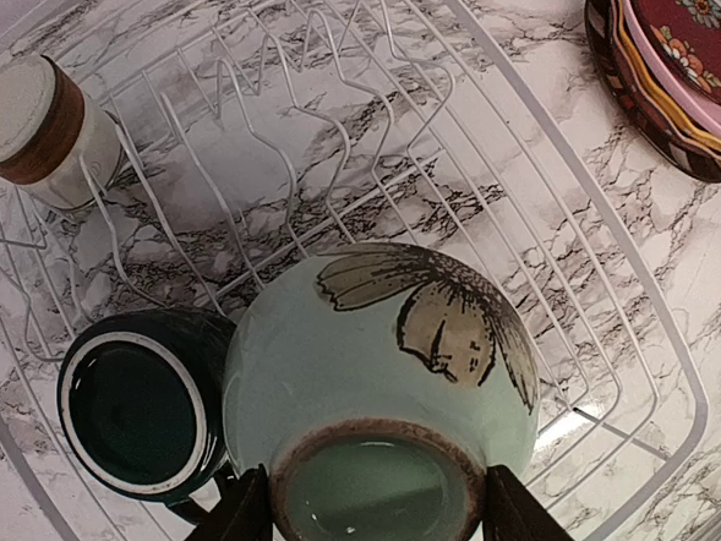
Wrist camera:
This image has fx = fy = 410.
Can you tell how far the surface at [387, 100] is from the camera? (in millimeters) Maybe 277 millimeters.
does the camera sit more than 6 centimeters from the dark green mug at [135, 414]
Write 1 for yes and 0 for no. 1
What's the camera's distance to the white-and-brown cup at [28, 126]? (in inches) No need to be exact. Its depth is about 6 inches.
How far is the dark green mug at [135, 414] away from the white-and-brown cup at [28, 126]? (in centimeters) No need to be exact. Roughly 15 centimeters in a straight line.
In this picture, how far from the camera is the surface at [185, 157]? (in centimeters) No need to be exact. Around 27 centimeters.
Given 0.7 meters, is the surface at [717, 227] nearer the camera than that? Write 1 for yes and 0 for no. 1
